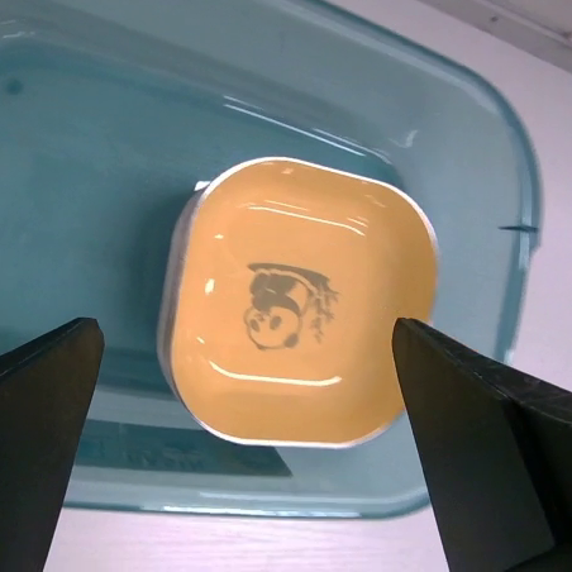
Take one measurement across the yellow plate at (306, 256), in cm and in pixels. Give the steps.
Actual size ≈ 14.4 cm
Opposite edges: (263, 443), (328, 169)
Size in the image = √((328 − 263)² + (443 − 169)²) = 282 px
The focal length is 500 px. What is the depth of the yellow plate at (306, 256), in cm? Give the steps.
Depth = focal length × actual size / size in the image = 500 × 14.4 / 282 = 25.5 cm
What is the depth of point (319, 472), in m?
0.266
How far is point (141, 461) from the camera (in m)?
0.240
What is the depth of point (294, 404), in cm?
27.3
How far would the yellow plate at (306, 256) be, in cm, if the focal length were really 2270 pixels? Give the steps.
Depth = focal length × actual size / size in the image = 2270 × 14.4 / 282 = 115.9 cm
